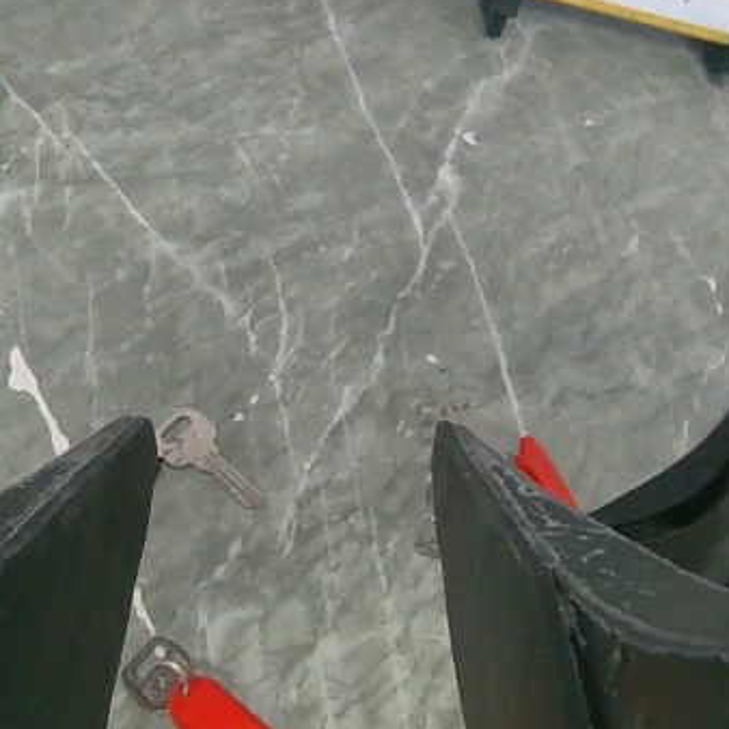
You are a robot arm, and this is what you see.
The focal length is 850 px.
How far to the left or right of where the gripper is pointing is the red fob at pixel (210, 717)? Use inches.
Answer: Roughly 1.6 inches to the left for the red fob at pixel (210, 717).
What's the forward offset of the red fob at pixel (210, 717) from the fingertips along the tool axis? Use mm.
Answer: Approximately 6 millimeters.
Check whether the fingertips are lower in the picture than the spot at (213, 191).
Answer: Yes.
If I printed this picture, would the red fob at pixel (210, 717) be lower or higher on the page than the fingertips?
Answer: In the picture, the red fob at pixel (210, 717) appears lower than the fingertips.
